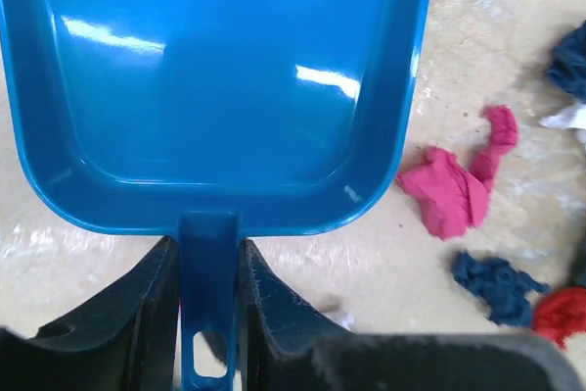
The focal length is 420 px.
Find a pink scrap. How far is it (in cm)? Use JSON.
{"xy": [451, 190], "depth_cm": 22.3}
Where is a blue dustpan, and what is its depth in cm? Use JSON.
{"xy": [211, 54], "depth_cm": 13.6}
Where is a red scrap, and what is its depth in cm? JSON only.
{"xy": [568, 311], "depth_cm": 24.8}
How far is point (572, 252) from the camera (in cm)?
25.9
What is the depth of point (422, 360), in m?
0.03
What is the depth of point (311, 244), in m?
0.24
